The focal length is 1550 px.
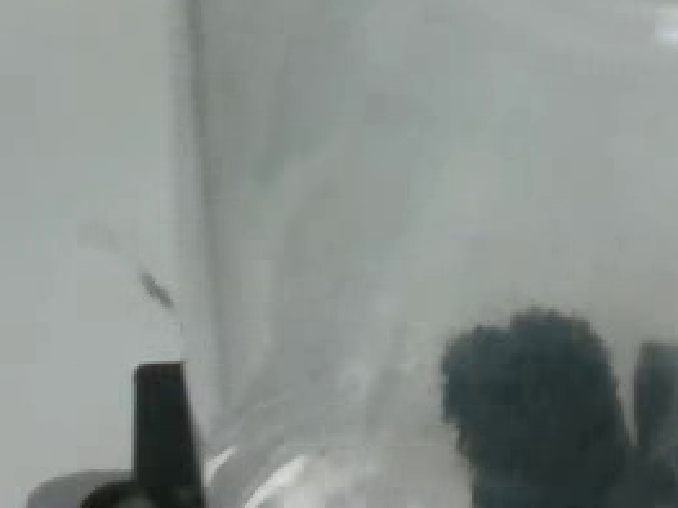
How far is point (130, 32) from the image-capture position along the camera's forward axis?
61.1 centimetres

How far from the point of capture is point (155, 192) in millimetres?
567

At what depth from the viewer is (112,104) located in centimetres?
59.6

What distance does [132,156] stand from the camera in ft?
1.903

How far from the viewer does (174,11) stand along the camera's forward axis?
0.604 metres

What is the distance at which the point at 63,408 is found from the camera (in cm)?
53.7

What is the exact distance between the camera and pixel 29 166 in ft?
1.956

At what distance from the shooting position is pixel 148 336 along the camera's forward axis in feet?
1.767

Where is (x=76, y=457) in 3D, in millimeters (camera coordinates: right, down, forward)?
(-88, 69, 525)

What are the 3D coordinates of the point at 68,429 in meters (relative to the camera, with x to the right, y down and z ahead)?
(-0.092, 0.060, 0.532)

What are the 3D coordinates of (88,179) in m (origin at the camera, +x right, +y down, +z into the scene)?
(-0.094, -0.028, 0.582)

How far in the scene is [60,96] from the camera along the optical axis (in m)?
0.608
